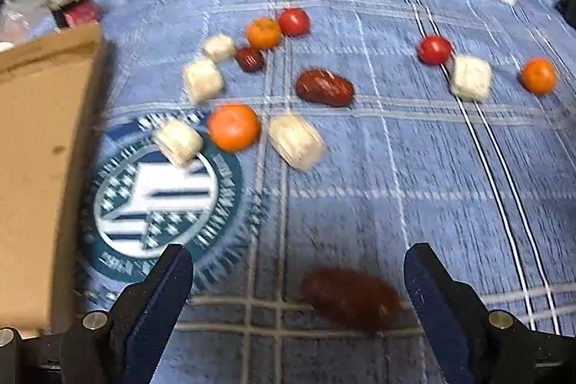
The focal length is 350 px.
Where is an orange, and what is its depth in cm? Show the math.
Position in the image: (234, 128)
Edge pixels: (209, 135), (258, 119)
Size in the image = √((258 − 209)² + (135 − 119)²) = 52 px
True size ≈ 3.4 cm
Depth = focal length × true size / size in the image = 350 × 3.4 / 52 = 22.9 cm
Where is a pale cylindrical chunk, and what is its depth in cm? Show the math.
Position in the image: (297, 140)
Edge pixels: (274, 118), (317, 161)
Size in the image = √((317 − 274)² + (161 − 118)²) = 61 px
True size ≈ 3.8 cm
Depth = focal length × true size / size in the image = 350 × 3.8 / 61 = 21.8 cm
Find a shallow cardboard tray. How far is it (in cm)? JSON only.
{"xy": [21, 158], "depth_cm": 22.4}
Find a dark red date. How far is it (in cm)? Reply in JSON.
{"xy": [357, 300], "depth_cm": 14.7}
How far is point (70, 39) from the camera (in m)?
0.30
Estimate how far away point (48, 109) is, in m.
0.26
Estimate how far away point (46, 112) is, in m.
0.26
